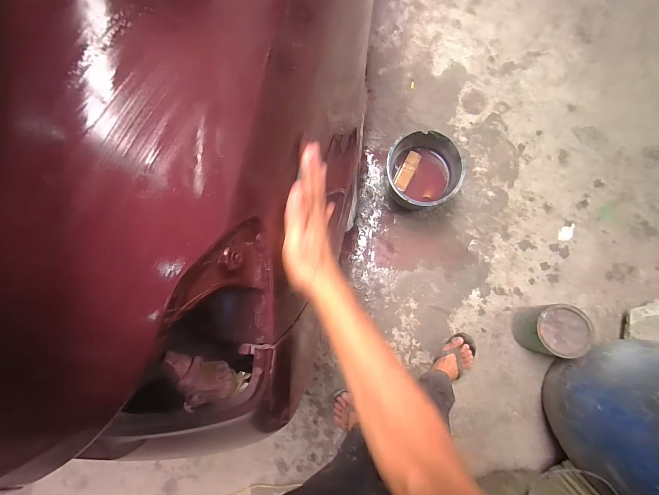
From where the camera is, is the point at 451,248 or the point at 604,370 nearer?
the point at 604,370

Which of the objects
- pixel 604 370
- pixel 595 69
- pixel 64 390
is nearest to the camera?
pixel 64 390

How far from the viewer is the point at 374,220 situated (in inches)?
48.80

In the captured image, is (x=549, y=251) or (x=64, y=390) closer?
(x=64, y=390)

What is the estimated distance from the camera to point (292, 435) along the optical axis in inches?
48.00

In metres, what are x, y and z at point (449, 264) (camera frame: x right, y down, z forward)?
(0.459, 0.064, 1.196)

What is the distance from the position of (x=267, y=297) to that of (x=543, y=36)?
4.553 ft

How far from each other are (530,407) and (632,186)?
84.8 cm

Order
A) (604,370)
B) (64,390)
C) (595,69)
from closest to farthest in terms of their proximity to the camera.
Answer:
(64,390) → (604,370) → (595,69)

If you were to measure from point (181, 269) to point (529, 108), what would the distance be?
131.9 cm

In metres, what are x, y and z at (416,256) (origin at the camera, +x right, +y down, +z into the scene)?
(0.340, 0.034, 1.226)

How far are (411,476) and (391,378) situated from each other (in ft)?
0.289

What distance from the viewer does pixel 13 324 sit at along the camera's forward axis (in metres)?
0.216

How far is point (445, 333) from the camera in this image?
1.189 m

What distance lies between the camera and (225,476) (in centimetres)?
120.5

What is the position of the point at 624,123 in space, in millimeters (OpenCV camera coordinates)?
(991, -415, 1053)

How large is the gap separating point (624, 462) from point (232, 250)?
0.937m

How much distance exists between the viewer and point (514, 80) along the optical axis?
1150 millimetres

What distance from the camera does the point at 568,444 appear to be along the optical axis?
34.65 inches

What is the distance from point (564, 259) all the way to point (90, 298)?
1363mm

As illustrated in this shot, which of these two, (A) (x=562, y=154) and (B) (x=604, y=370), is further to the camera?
(A) (x=562, y=154)

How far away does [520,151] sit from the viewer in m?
1.155

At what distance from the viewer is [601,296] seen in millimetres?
1078
